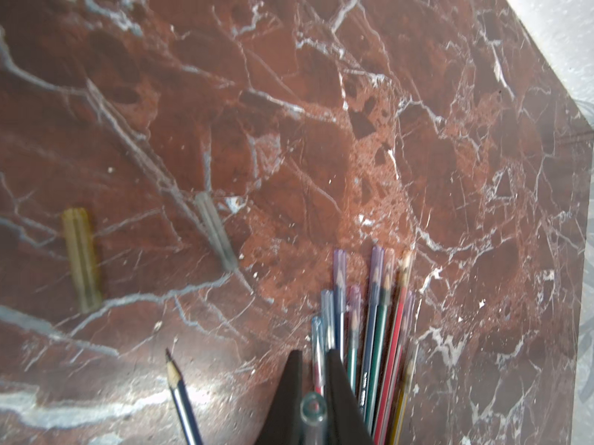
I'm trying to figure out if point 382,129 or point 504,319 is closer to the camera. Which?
Point 382,129.
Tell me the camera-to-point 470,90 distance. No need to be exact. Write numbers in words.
Twenty-nine centimetres.
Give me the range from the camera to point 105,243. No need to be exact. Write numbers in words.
Fourteen centimetres.
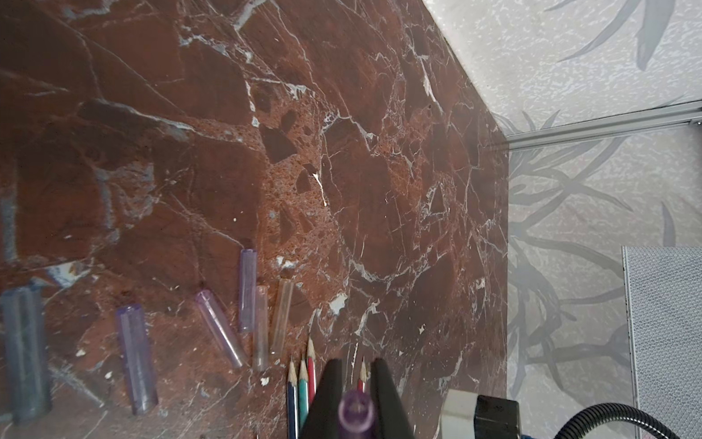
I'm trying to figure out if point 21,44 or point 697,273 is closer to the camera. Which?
Point 21,44.
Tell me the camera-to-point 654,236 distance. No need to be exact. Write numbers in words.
Sixty centimetres.
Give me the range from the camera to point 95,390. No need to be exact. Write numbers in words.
Fourteen centimetres.
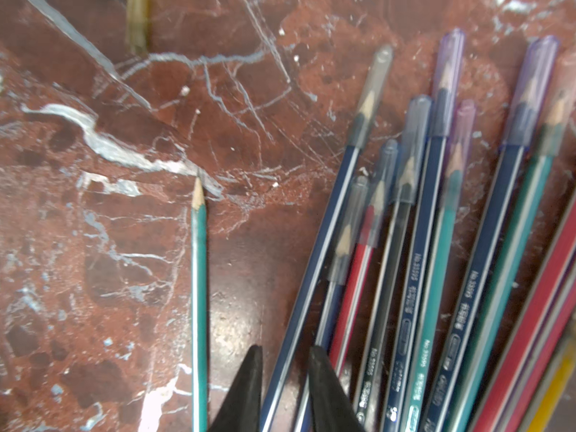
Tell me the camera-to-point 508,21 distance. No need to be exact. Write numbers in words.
Twelve centimetres.
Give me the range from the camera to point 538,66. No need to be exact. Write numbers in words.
Eleven centimetres.
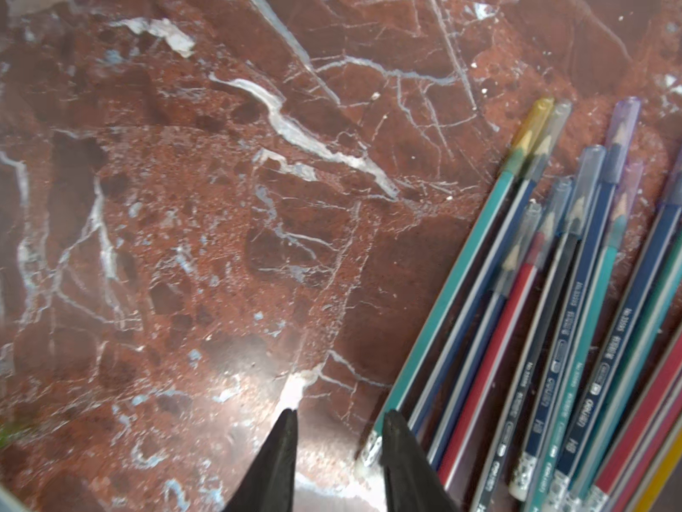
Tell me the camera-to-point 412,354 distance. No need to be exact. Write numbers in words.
Fourteen centimetres.
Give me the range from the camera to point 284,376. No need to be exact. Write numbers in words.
Fifteen centimetres.
